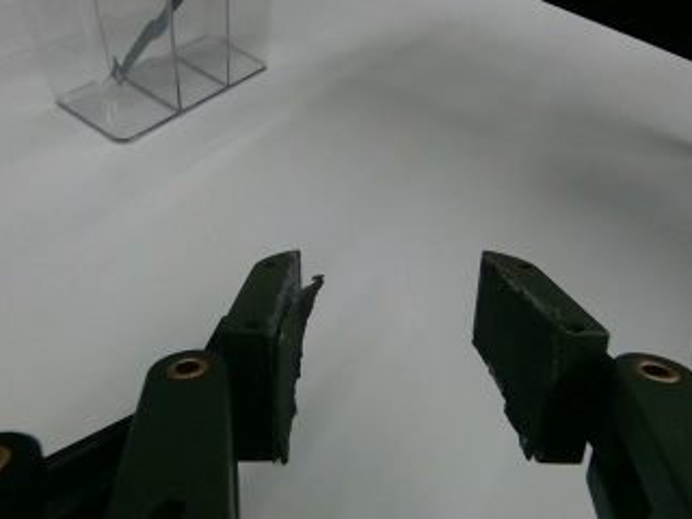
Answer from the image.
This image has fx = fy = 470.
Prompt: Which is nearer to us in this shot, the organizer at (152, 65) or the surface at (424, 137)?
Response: organizer at (152, 65)

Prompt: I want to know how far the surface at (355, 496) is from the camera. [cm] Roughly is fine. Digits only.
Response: 17

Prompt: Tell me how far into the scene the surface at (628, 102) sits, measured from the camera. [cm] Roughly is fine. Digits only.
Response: 39

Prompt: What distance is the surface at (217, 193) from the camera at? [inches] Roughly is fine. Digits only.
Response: 10

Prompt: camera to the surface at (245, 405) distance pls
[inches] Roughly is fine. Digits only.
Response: 3

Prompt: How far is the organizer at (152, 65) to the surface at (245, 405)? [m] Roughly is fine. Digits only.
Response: 0.23

